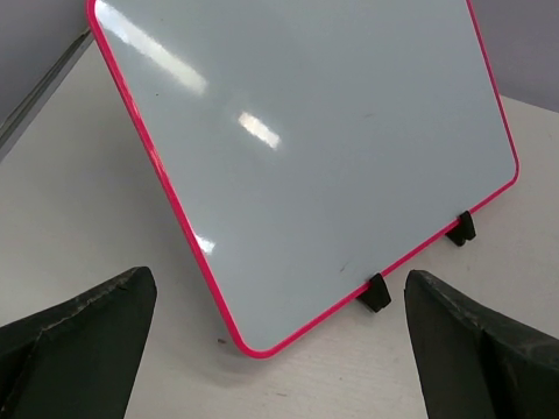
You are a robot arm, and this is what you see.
Q1. For alignment with the whiteboard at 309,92, is a rightward move of the end effector required? True or false?
A1. true

Q2. the depth at the whiteboard? Answer in mm. Answer in a sentence.
A2. It's roughly 397 millimetres from the lens.

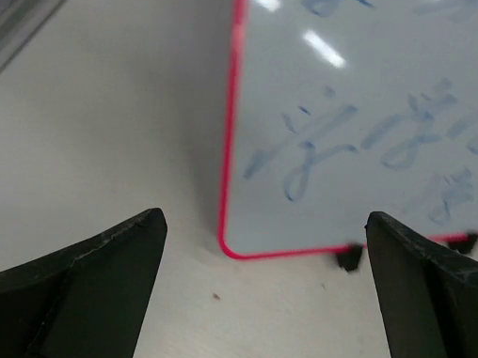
Q3. For alignment with the whiteboard at 406,82, is a rightward move of the end effector required? True or false?
A3. true

Q4. the depth at the whiteboard at 406,82? Answer in mm. Answer in a sentence.
A4. It's roughly 296 millimetres from the lens.

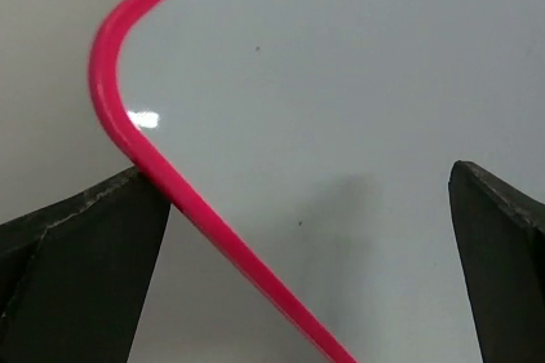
Q5. For alignment with the whiteboard at 411,12, is a rightward move of the end effector required? True or false?
A5. true

Q6. the depth at the whiteboard at 411,12? Answer in mm. Answer in a sentence.
A6. It's roughly 219 millimetres from the lens.

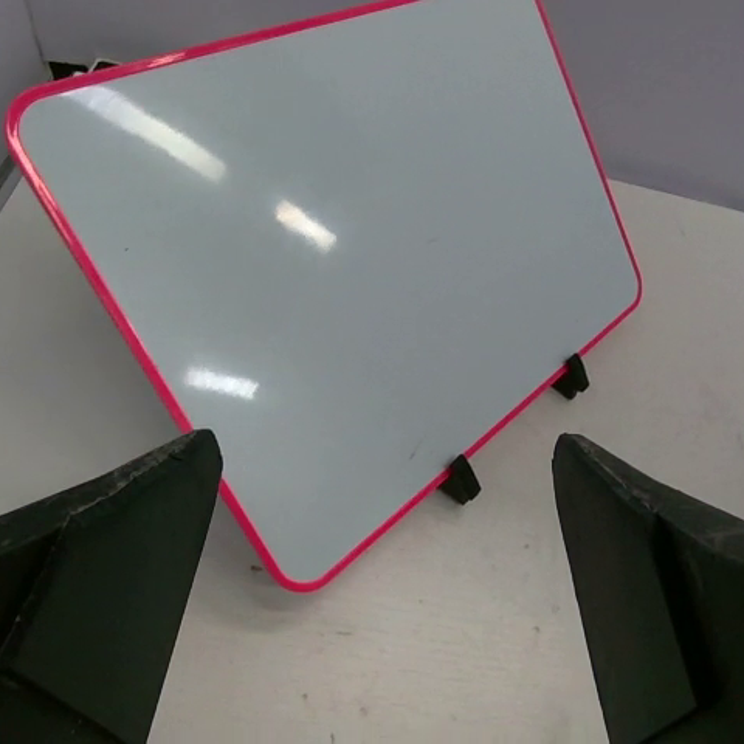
Q7. For alignment with the whiteboard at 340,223, is a rightward move of the end effector required? True or false?
A7. false

Q8. the depth at the whiteboard? Answer in mm. Answer in a sentence.
A8. It's roughly 378 millimetres from the lens.

